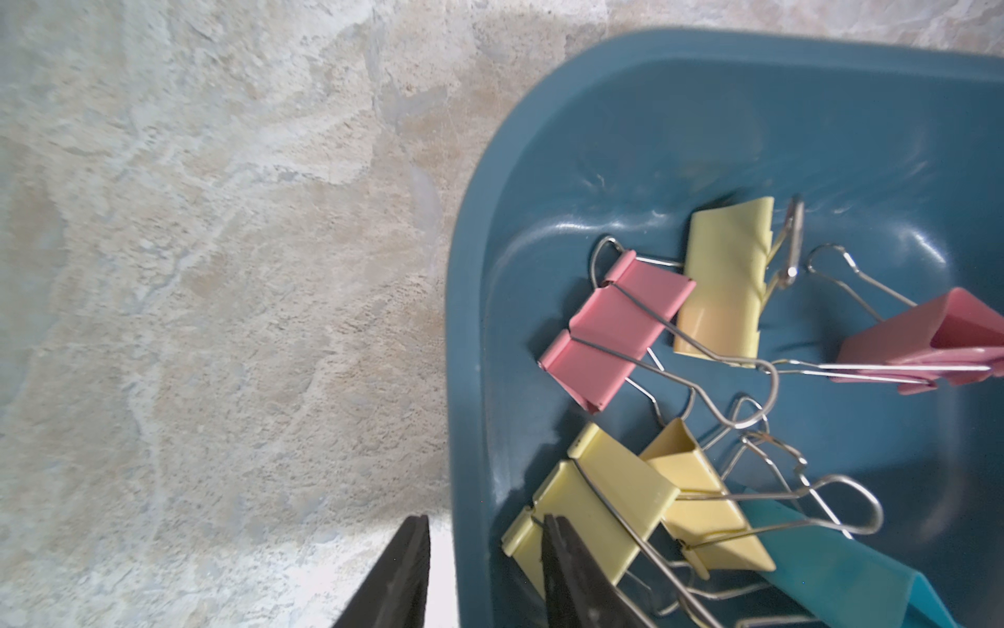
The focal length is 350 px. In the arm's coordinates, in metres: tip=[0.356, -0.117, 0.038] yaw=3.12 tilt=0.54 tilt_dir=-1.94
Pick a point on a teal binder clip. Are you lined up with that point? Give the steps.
Teal binder clip: pixel (859, 590)
Spot straight below the gripper: (480, 480)
Gap right in the image ≈ 0.113 m
Gap up in the image ≈ -0.028 m
Image right, in the arm's axes = (cos(yaw), sin(yaw)) = (cos(3.12), sin(3.12)) = (-1.000, 0.022)
Image up, in the arm's axes = (-sin(yaw), cos(yaw)) = (-0.022, -1.000)
Move = gap right × image right + gap up × image up = 0.113 × (-1.000, 0.022) + (-0.028) × (-0.022, -1.000) = (-0.112, 0.030) m
New position = tip + move = (0.356, -0.117) + (-0.112, 0.030) = (0.244, -0.087) m
Length of the move = √((-0.112)² + 0.030²) = 0.116 m
Lined up (within 0.02 m)? 0.116 ≥ 0.02, so no
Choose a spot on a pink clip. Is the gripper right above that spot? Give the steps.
Pink clip: pixel (612, 321)
Spot straight below the gripper: (480, 480)
Gap right in the image ≈ 0.045 m
Gap up in the image ≈ 0.050 m
Image right, in the arm's axes = (cos(yaw), sin(yaw)) = (cos(3.12), sin(3.12)) = (-1.000, 0.022)
Image up, in the arm's axes = (-sin(yaw), cos(yaw)) = (-0.022, -1.000)
Move = gap right × image right + gap up × image up = 0.045 × (-1.000, 0.022) + 0.050 × (-0.022, -1.000) = (-0.046, -0.049) m
New position = tip + move = (0.356, -0.117) + (-0.046, -0.049) = (0.310, -0.166) m
Length of the move = √((-0.046)² + (-0.049)²) = 0.067 m
Lined up (within 0.02 m)? 0.067 ≥ 0.02, so no
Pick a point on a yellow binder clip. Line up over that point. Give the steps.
Yellow binder clip: pixel (730, 249)
Spot straight below the gripper: (480, 480)
Gap right in the image ≈ 0.084 m
Gap up in the image ≈ 0.073 m
Image right, in the arm's axes = (cos(yaw), sin(yaw)) = (cos(3.12), sin(3.12)) = (-1.000, 0.022)
Image up, in the arm's axes = (-sin(yaw), cos(yaw)) = (-0.022, -1.000)
Move = gap right × image right + gap up × image up = 0.084 × (-1.000, 0.022) + 0.073 × (-0.022, -1.000) = (-0.086, -0.071) m
New position = tip + move = (0.356, -0.117) + (-0.086, -0.071) = (0.270, -0.188) m
Length of the move = √((-0.086)² + (-0.071)²) = 0.112 m
Already lined up (within 0.02 m)? 0.112 ≥ 0.02, so no
